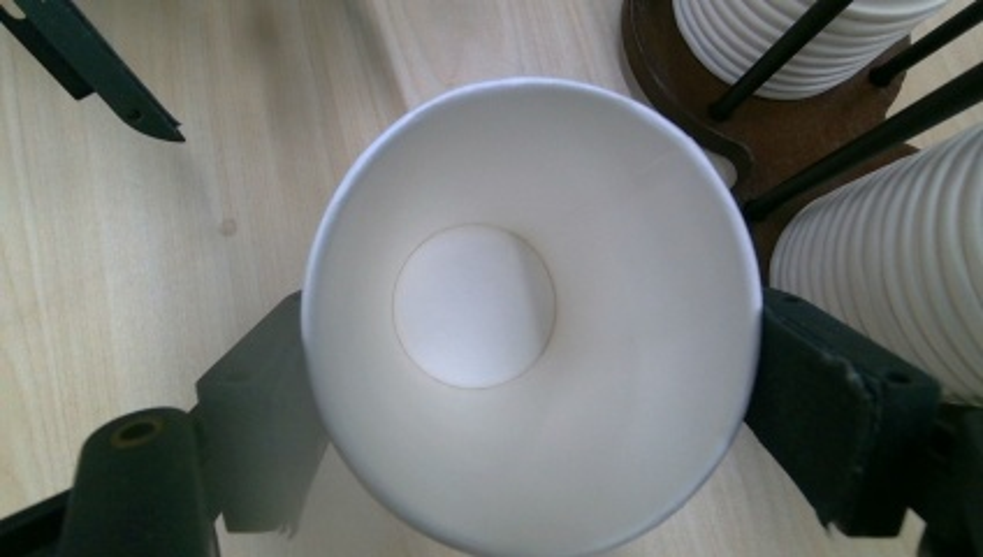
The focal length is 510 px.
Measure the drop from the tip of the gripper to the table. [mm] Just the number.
61

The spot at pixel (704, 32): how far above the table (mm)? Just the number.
21

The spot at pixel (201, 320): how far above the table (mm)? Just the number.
0

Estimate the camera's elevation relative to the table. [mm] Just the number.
172

